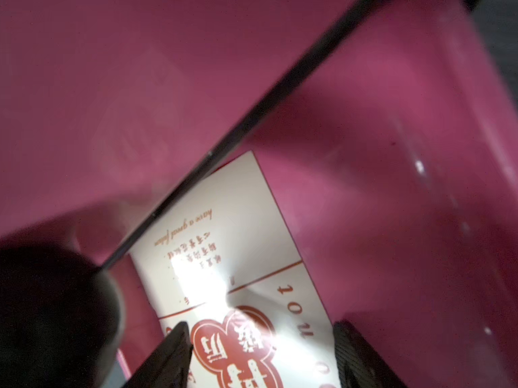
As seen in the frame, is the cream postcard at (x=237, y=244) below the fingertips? no
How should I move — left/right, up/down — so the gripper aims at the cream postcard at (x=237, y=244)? left 0.017 m, up 0.021 m
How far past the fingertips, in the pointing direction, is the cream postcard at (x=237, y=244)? 0.028 m
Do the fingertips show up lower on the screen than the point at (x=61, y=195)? yes
